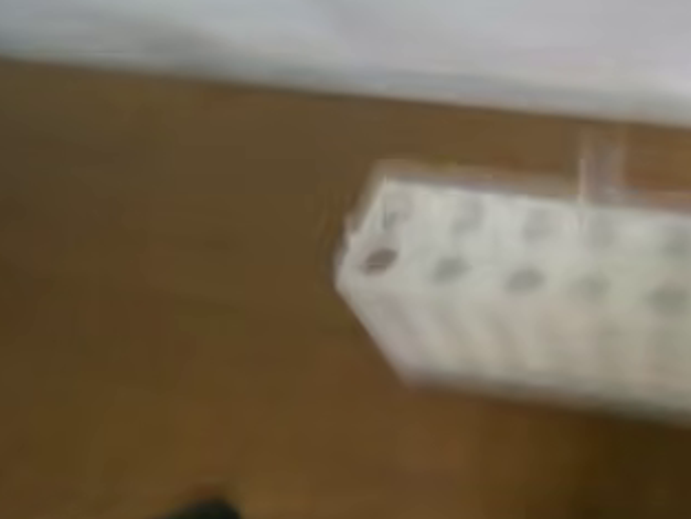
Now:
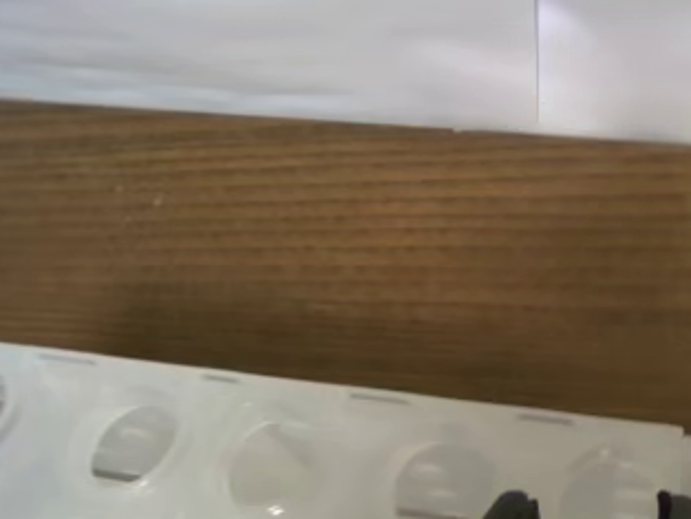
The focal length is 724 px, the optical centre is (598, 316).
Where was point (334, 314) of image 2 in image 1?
hidden
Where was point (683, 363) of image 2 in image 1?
out of view
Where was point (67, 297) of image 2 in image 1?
hidden
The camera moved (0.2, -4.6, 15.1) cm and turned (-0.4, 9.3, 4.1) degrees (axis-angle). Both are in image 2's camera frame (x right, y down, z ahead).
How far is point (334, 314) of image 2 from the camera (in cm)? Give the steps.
Same point in image 1: hidden, so can't triangulate
Depth by eye ≈ 24.7 cm
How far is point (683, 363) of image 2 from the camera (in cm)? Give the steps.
Same point in image 1: out of view, so can't triangulate
Depth by eye ≈ 24.2 cm
